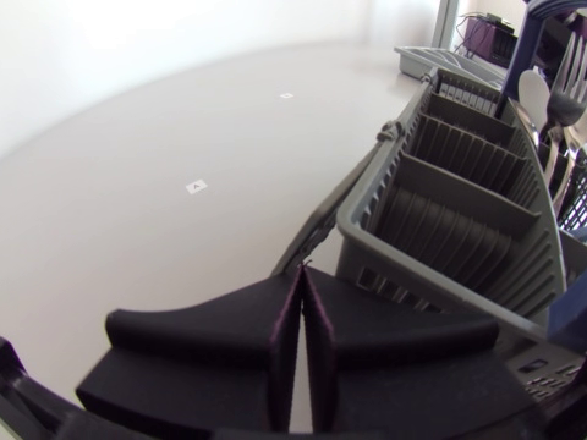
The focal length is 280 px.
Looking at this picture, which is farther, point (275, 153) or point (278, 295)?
point (275, 153)

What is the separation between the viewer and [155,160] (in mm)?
281

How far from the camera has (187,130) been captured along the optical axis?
326mm

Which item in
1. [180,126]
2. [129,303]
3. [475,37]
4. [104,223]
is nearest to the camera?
[129,303]

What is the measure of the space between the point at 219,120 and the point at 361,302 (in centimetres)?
33.9

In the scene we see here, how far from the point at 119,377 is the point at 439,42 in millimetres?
1128

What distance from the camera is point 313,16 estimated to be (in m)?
0.63

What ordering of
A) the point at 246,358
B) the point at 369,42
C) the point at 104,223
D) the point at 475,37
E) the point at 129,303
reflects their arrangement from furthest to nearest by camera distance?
the point at 475,37
the point at 369,42
the point at 104,223
the point at 129,303
the point at 246,358

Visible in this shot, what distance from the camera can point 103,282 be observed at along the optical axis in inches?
6.95

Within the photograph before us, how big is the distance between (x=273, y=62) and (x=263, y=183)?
0.41m

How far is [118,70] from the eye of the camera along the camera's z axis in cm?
40.7

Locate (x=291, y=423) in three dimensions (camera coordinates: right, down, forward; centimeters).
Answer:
(-0.2, 11.4, 12.4)

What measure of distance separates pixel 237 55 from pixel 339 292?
668 mm

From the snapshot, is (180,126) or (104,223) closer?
(104,223)

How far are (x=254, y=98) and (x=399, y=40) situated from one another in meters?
0.97

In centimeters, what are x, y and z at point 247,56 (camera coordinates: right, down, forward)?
(-11.3, -38.6, 57.3)

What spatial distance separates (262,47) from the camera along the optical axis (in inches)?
23.75

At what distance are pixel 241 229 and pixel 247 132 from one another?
6.00 inches

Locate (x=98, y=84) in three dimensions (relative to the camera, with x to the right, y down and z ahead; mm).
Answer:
(-386, -254, 395)

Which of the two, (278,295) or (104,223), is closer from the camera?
(278,295)

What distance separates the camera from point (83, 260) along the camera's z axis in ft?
0.61

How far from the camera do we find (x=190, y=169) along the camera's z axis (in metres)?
0.27

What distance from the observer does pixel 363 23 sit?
0.77 meters
